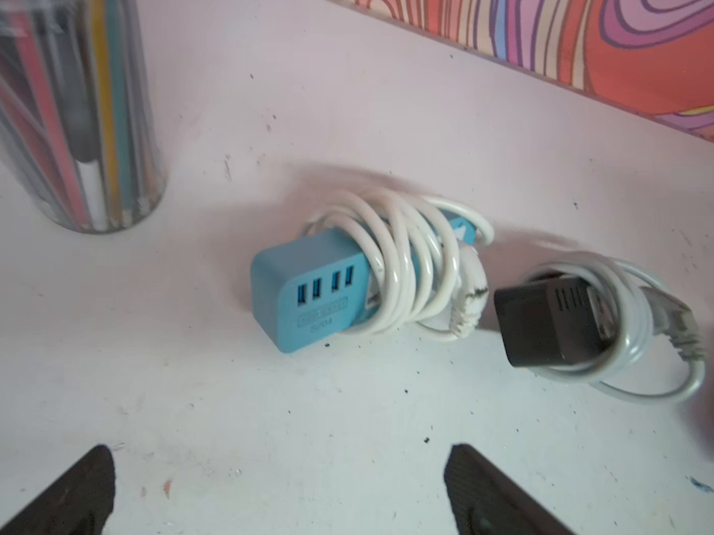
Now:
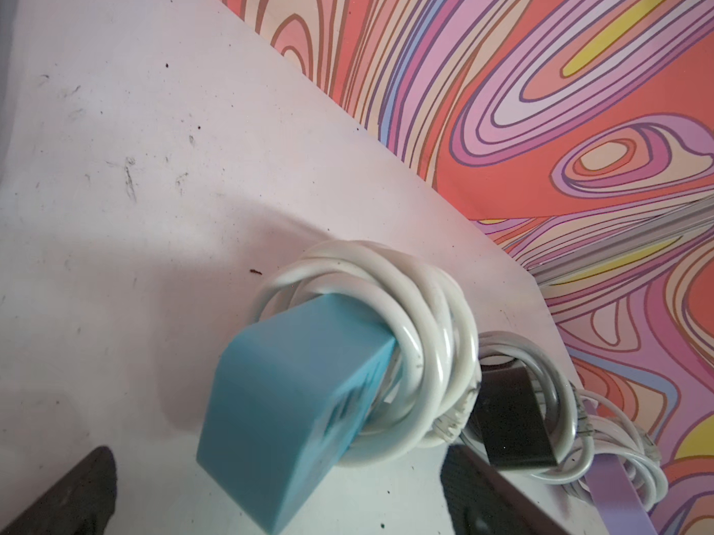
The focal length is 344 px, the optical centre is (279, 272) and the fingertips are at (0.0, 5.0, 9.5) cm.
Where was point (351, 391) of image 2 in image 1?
[317, 280]
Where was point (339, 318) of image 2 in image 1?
[328, 241]
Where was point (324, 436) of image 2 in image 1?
[299, 304]
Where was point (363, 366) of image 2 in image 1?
[327, 266]
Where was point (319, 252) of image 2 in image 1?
[330, 201]
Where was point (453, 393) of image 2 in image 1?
[441, 296]
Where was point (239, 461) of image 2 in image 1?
[262, 316]
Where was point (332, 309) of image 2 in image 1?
[325, 235]
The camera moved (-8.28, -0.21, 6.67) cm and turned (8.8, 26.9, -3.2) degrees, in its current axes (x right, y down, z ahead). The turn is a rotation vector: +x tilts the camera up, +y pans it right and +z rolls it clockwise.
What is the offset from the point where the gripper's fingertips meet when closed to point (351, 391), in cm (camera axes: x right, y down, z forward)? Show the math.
Same point in image 1: (317, 280)
Lens distortion: small
With the camera's turn undone = (317, 280) rotated by (-8.8, -26.9, 3.2) degrees = (147, 334)
Parallax in x = 147 - 351 = -204 px
Pixels from centre = 147 - 279 = -132 px
Depth = (focal length * move right - pixels from centre * move ahead) / parallax = (344 * (-8.28) - (-132) * 6.67) / (-204) = (-2848.32 - (-880.44)) / (-204) = -1967.88 / (-204) = 9.6 cm
Right of the camera ~ 2.0 cm
Down from the camera ~ 3.1 cm
Offset = (right, down, depth) - fingertips = (2.0, 3.1, 9.6) - (0.0, 5.0, 9.5) = (2.0, -1.9, 0.1) cm
If I closed now, would that point be between the fingertips? maybe
